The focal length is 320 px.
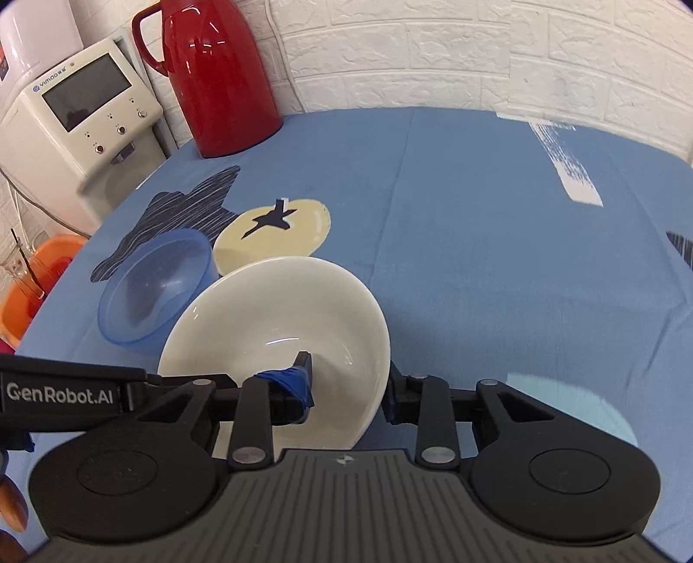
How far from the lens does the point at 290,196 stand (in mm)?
301

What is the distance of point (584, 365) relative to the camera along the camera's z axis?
146 millimetres

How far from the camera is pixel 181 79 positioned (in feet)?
1.10

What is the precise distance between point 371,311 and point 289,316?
50 mm

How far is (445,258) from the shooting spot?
216 mm

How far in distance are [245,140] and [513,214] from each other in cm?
35.1

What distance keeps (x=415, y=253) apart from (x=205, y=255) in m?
0.14

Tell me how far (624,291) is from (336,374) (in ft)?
0.68

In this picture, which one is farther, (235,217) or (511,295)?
(235,217)

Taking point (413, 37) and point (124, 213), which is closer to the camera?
point (413, 37)

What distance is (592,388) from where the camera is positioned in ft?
0.45

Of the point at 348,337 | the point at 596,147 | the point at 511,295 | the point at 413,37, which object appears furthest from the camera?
the point at 413,37

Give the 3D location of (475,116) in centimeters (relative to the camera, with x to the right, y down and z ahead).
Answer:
(17.1, -22.1, 36.4)

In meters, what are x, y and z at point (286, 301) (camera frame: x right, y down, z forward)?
(-0.028, 0.009, 0.152)

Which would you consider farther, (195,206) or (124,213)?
(124,213)

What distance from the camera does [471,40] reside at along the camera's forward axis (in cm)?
30.7

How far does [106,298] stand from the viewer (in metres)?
0.20

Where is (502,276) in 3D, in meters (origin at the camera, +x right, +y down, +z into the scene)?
(0.104, -0.004, 0.198)

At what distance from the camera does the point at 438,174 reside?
0.28 m

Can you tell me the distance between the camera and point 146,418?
0.07m

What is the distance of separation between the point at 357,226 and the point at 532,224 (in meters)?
0.14

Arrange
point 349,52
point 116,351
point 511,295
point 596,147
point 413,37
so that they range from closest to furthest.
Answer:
point 511,295, point 116,351, point 596,147, point 413,37, point 349,52

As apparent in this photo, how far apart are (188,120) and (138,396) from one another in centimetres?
44.9
